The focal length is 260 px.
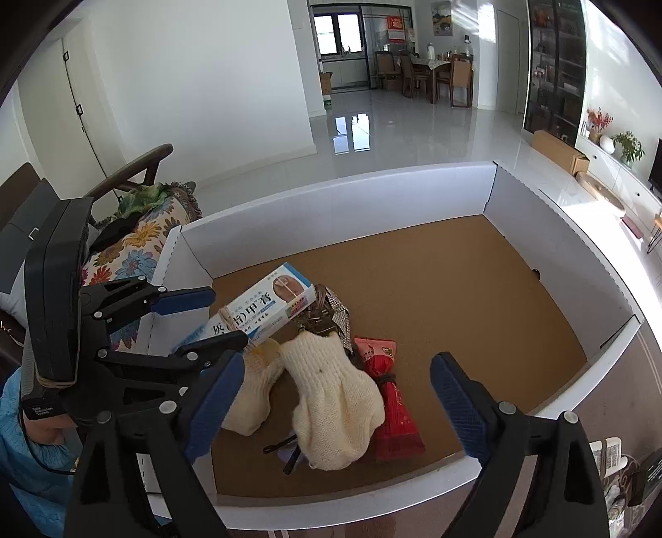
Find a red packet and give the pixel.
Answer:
(393, 414)

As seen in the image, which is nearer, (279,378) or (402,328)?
(279,378)

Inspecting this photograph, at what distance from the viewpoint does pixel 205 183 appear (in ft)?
6.90

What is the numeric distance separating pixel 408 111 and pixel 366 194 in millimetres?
3570

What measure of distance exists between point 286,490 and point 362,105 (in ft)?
13.69

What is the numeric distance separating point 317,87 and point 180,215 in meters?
3.33

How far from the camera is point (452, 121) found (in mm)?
2632

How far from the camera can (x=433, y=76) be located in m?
2.96

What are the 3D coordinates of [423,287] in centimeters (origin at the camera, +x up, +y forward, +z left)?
(-1.4, 32.2, -11.2)

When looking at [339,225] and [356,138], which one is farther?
[356,138]

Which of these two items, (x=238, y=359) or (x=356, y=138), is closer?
(x=238, y=359)

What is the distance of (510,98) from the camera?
2.94 m

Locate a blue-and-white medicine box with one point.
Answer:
[265,306]

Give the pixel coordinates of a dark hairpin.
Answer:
(292,460)

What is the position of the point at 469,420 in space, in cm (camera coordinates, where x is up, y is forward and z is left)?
(-5.1, 7.1, -4.7)

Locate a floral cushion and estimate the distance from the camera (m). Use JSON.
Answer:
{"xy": [137, 248], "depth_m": 0.551}

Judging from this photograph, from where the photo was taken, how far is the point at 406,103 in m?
3.19

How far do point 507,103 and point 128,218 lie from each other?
17.599 feet

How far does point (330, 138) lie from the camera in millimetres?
2450

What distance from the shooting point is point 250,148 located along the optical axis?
2.04 metres

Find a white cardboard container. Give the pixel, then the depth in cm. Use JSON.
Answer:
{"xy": [331, 207], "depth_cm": 33.7}

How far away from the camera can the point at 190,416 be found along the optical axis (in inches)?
2.44
